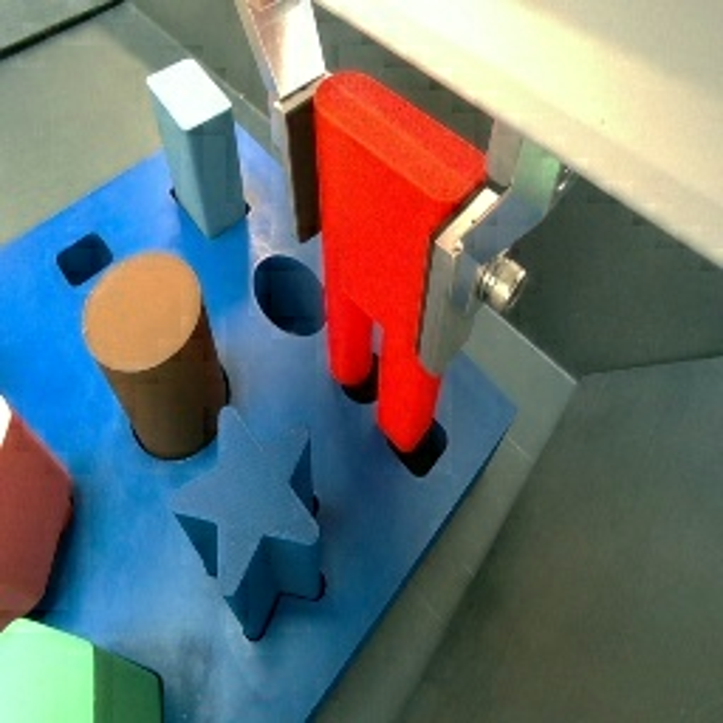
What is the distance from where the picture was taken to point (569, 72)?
0.064 metres

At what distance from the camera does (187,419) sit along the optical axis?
16.9 centimetres

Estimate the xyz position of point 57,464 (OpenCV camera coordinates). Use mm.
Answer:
(-107, 28, 159)

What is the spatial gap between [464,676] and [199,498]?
0.125 metres

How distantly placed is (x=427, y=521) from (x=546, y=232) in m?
0.153

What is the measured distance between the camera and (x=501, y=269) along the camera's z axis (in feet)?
0.358

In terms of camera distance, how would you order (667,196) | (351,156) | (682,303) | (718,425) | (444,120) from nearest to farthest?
(667,196), (351,156), (718,425), (682,303), (444,120)

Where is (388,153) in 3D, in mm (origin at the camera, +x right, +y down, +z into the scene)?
(9, -40, 114)

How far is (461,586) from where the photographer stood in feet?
0.706

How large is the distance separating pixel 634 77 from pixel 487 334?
9.00 inches

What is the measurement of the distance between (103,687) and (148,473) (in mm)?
79

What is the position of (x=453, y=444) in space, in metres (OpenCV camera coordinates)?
(0.044, 0.027, 0.193)

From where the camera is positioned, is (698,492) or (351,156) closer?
(351,156)

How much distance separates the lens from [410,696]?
0.193m

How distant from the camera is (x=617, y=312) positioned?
24.3 cm

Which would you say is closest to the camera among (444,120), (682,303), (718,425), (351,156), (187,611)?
(351,156)

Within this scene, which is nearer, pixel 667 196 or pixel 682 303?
pixel 667 196

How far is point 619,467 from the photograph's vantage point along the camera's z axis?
0.204m

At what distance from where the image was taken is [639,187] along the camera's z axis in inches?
2.53

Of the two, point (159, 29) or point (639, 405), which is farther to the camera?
point (159, 29)

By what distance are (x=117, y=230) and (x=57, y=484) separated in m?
0.118

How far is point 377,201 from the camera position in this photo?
0.401ft

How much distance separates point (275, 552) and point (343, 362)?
75 millimetres
